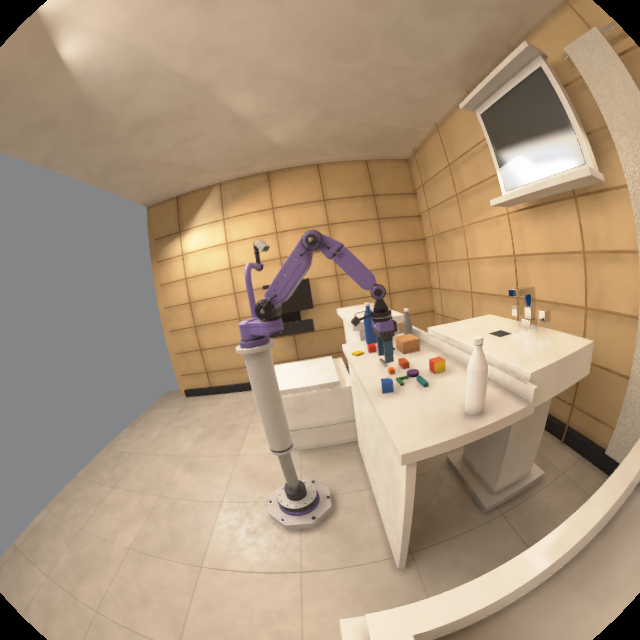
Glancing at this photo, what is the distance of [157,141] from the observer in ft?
4.591

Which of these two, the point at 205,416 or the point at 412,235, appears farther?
the point at 412,235

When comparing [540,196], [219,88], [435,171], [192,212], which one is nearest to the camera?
[540,196]

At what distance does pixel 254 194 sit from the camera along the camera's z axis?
2.662m

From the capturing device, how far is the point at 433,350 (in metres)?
1.146

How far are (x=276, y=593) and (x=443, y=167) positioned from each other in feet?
11.001

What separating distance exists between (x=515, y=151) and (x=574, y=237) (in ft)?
2.009

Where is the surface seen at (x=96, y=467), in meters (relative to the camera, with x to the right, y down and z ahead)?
(-2.021, 1.334, 1.367)

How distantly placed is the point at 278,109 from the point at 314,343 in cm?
244.5

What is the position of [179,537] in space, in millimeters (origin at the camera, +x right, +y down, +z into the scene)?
(-783, 1212, 883)

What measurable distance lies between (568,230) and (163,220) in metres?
3.920

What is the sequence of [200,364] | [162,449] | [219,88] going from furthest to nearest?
[200,364] > [162,449] > [219,88]

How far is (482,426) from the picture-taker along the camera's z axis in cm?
52.1

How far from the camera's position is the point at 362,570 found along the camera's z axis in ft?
2.303

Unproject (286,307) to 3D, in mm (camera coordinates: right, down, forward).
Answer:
(-371, -138, 2784)

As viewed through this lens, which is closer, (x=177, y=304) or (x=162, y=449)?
(x=162, y=449)

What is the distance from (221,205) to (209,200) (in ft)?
0.626

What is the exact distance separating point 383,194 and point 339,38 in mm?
2049

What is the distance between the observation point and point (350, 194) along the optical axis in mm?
2722

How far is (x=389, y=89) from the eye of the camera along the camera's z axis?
4.265ft

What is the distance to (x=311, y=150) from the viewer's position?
2282 millimetres

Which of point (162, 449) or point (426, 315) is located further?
point (426, 315)

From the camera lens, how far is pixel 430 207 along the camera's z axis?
2520 millimetres
